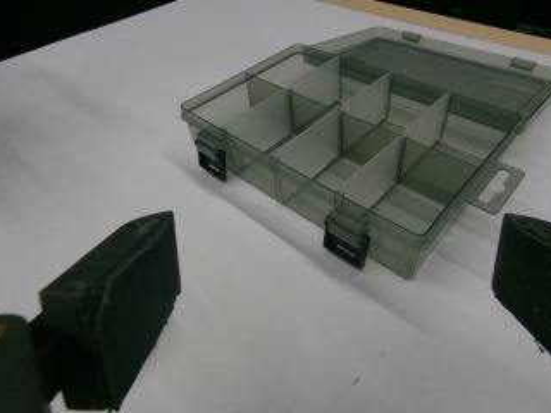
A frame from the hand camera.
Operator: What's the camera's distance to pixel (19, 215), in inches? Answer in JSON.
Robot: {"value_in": 10.8}
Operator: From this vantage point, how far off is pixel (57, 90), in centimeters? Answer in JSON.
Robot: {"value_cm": 40.2}
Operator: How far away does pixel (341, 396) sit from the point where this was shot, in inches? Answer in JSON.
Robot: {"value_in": 6.5}
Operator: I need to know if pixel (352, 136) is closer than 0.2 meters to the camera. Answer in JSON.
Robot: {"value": false}
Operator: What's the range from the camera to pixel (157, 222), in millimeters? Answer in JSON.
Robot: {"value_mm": 84}
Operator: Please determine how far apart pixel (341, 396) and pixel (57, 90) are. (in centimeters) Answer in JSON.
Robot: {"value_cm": 40.3}
